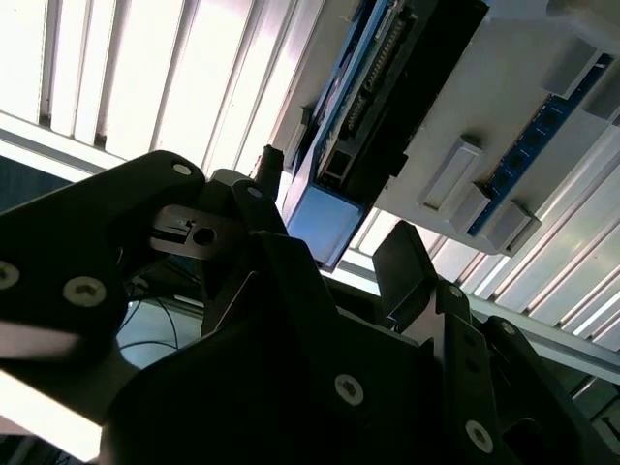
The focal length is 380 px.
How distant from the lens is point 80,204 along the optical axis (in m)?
0.077

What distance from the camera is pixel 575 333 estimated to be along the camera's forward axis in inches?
14.55

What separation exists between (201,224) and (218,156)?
201mm

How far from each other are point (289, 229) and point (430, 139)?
17.1 cm

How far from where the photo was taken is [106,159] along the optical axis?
0.291m

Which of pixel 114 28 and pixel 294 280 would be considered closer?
pixel 294 280

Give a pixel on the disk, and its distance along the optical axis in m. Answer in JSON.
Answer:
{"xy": [320, 219], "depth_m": 0.134}

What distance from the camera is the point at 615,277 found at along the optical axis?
33.3cm

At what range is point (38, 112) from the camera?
27.3 centimetres

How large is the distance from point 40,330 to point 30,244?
0.018m

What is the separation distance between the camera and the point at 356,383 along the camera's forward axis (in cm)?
6.5

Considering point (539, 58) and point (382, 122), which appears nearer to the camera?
point (382, 122)

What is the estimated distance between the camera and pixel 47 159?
29.0cm

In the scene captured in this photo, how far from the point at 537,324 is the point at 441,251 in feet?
0.440

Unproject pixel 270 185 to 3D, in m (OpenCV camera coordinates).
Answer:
(-0.013, -0.015, 0.131)

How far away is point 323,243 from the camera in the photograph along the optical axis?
138 millimetres

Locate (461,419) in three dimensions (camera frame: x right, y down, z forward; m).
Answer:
(0.027, 0.034, 0.067)

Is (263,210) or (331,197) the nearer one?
(263,210)
